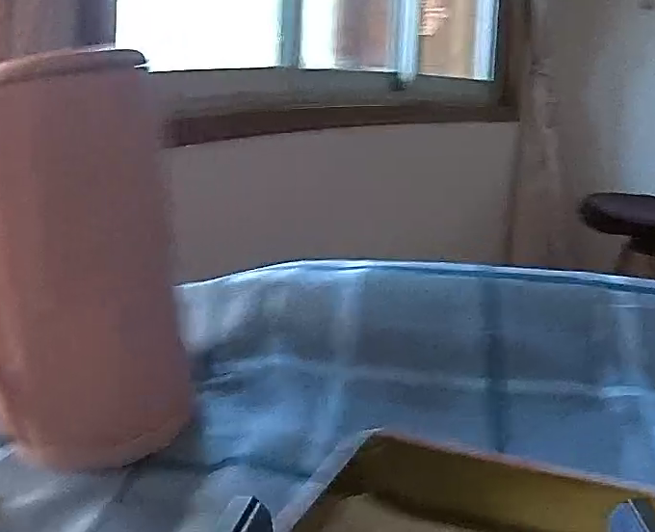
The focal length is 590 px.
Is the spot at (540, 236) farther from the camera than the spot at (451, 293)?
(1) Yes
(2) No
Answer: 1
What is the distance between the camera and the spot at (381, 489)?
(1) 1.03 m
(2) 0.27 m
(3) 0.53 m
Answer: 2
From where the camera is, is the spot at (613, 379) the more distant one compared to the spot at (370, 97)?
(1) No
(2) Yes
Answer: 1
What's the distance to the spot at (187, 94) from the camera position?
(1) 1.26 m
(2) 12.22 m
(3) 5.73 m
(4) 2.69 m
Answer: 1
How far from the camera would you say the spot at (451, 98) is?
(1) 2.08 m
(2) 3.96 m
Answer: 1
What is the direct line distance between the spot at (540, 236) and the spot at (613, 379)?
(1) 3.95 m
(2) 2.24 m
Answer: 2
